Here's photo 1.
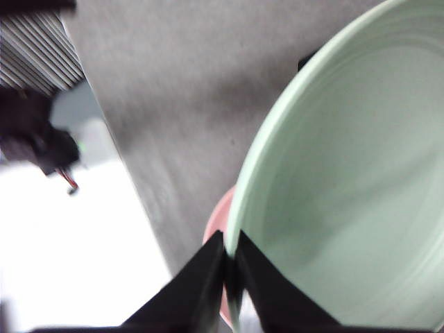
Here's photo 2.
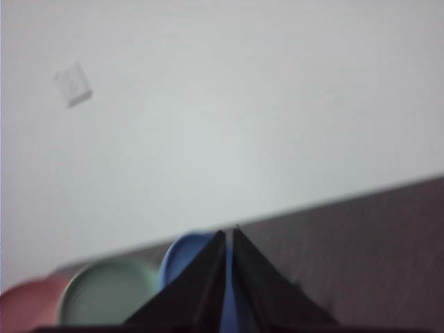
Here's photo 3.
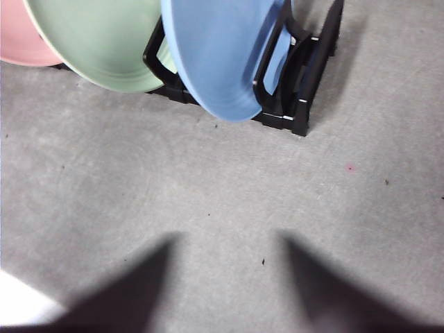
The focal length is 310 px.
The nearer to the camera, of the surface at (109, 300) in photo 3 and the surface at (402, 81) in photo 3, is the surface at (109, 300) in photo 3.
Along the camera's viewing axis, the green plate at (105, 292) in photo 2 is 44 centimetres out.
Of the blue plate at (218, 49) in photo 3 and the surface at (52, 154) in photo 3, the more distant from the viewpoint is the surface at (52, 154) in photo 3.
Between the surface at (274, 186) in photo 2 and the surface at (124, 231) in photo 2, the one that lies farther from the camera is the surface at (124, 231) in photo 2.
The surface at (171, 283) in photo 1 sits 8 centimetres from the camera.
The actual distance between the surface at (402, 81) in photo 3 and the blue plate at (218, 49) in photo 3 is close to 21 centimetres.
